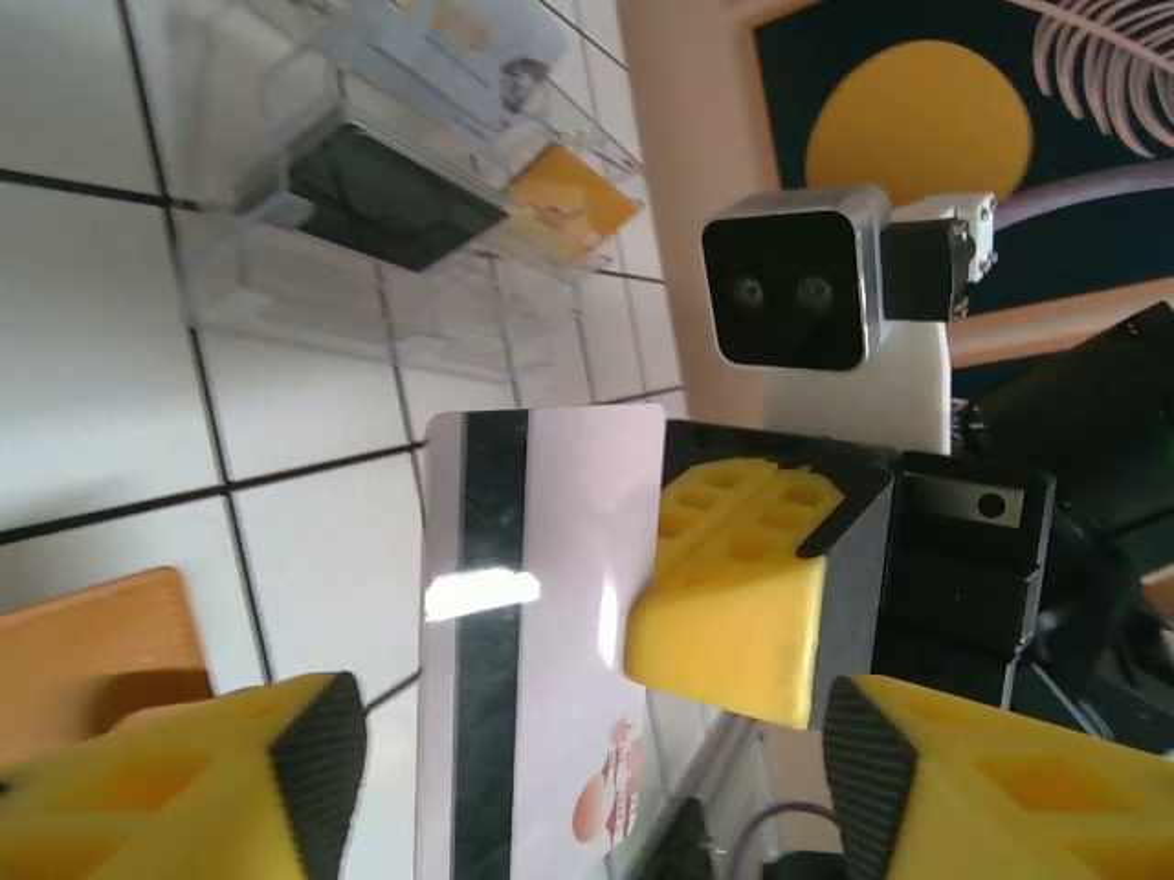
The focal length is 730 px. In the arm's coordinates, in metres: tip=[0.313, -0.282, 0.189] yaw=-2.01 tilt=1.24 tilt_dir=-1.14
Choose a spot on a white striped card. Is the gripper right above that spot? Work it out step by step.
White striped card: at (532, 624)
Going straight down, the gripper lands at: (451, 707)
Error right in the image ≈ 0.011 m
Error up in the image ≈ 0.013 m
Image right, in the arm's axes = (cos(yaw), sin(yaw)) = (cos(-2.01), sin(-2.01)) = (-0.425, -0.905)
Image up, in the arm's axes = (-sin(yaw), cos(yaw)) = (0.905, -0.425)
Move = error right × image right + error up × image up = 0.011 × (-0.425, -0.905) + 0.013 × (0.905, -0.425) = (0.007, -0.015) m
Goal = tip + move = (0.313, -0.282) + (0.007, -0.015) = (0.320, -0.297) m
Distance to move = √(0.007² + (-0.015)²) = 0.017 m
Lined up (within 0.02 m)? 0.017 < 0.02, so yes
